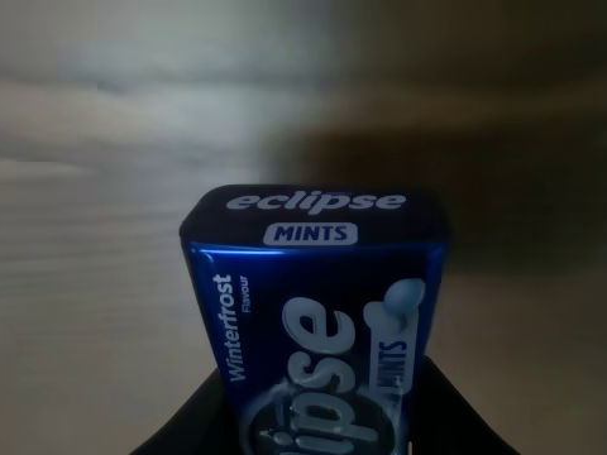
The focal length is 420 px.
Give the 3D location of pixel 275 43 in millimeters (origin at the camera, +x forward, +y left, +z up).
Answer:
(108, 7, 47)

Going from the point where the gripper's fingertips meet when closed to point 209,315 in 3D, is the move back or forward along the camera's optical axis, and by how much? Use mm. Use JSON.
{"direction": "back", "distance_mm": 33}

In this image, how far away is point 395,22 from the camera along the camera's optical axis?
10.3 cm

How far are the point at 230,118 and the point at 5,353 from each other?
12.6 cm

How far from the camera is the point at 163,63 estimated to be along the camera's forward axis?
0.112 metres

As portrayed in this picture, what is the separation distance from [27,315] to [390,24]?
153mm

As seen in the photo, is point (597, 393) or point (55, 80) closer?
point (55, 80)

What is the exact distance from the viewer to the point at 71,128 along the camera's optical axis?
122mm

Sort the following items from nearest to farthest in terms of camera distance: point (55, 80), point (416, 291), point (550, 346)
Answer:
point (416, 291) < point (55, 80) < point (550, 346)

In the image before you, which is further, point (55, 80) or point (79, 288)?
point (79, 288)

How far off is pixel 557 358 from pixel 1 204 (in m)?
0.193

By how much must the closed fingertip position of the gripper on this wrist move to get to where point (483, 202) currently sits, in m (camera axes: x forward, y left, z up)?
(0.022, -0.046, 0.039)

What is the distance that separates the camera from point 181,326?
0.149 m

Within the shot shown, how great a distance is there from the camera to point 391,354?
6.5 centimetres

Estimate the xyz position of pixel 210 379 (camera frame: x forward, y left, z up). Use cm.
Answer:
(7.9, 1.7, -2.9)

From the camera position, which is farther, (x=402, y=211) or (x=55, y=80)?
(x=55, y=80)

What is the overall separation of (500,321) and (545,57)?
8.5cm

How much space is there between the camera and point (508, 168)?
11.6cm

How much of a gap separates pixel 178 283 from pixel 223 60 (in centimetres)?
7.3

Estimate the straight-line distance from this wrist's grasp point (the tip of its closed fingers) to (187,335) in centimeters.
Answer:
7.2

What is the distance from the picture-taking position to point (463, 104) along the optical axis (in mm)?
109

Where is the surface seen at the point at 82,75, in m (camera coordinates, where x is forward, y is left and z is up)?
(0.116, 0.058, 0.041)

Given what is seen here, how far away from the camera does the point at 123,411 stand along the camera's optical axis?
0.170 m

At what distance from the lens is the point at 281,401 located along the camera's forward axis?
0.072 m

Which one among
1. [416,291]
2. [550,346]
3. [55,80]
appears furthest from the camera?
[550,346]

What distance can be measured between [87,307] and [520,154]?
149 millimetres

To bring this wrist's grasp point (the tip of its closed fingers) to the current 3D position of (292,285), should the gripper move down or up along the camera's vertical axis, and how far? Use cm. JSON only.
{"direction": "up", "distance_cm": 2.3}
